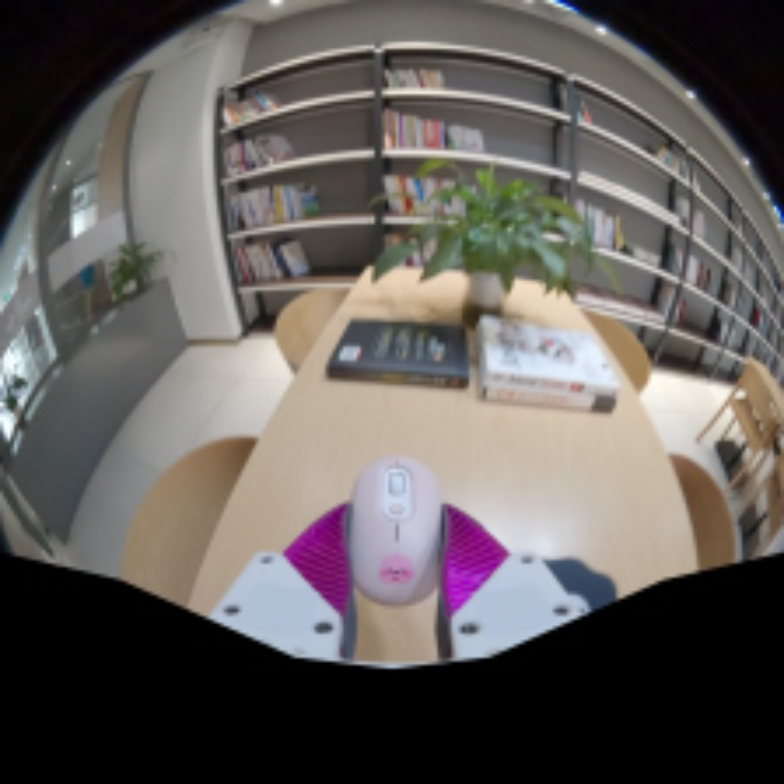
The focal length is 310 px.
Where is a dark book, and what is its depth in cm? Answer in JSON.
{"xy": [393, 351], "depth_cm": 55.9}
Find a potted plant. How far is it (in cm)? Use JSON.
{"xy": [502, 229], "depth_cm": 49.3}
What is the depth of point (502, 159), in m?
1.236
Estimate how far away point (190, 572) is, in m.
0.357
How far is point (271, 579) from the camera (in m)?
0.084
